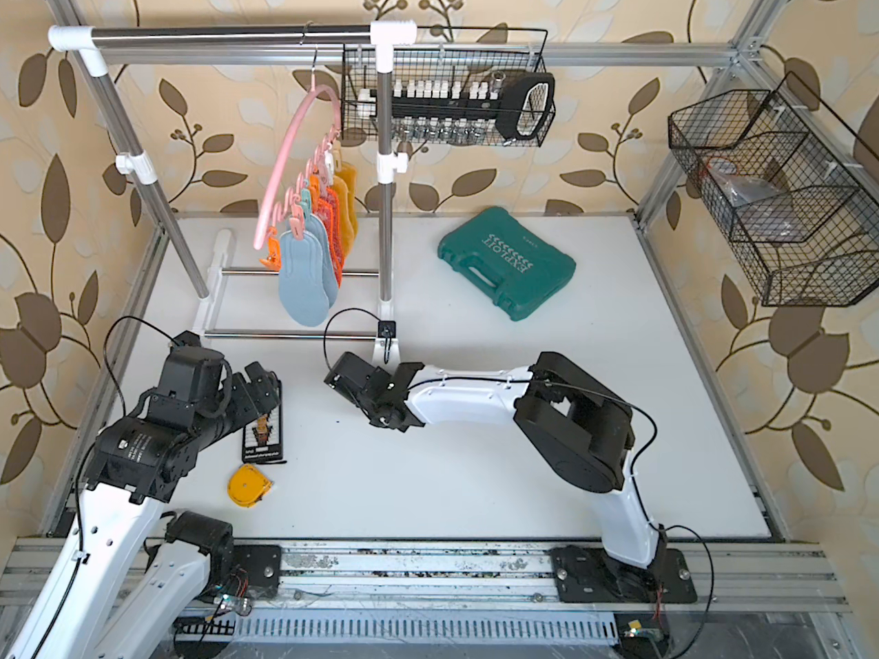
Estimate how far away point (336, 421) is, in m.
0.913
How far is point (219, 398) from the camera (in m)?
0.582
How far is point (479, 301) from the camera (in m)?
1.071
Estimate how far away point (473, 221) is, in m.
1.163
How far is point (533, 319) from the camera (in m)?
1.041
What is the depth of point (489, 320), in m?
1.044
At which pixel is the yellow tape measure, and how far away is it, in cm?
(246, 487), 82.4 cm
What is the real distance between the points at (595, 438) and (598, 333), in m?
0.564
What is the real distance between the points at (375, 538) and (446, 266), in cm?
56.1
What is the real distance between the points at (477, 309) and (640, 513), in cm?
52.1
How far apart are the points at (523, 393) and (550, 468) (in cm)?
8.8
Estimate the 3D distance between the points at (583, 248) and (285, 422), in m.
0.791
